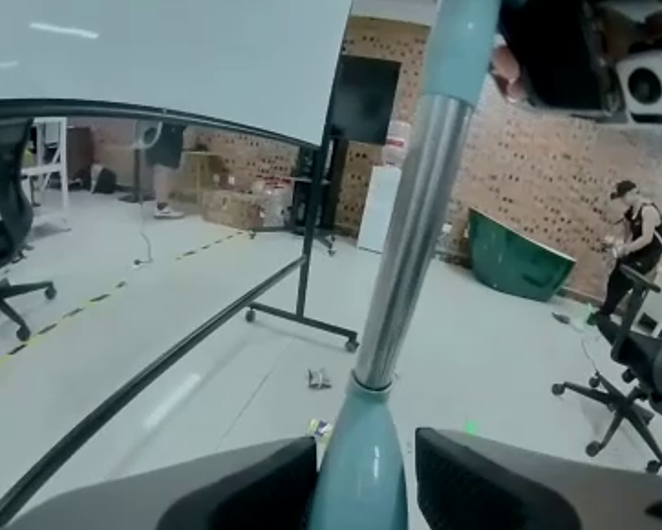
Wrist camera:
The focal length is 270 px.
Question: Let me know the depth of the spot at pixel <562, 410>. Use feet.
Answer: Its depth is about 3.0 feet.

Question: What's the range from the camera to the spot at pixel <584, 200> in feet?
Answer: Roughly 7.6 feet.

Question: Along the viewing direction, how far away is the spot at pixel <525, 242> in feet?
Answer: 6.8 feet.

Question: The spot at pixel <141, 178> nearer to the lens than the spot at pixel <582, 236>? Answer yes or no.
Answer: No.

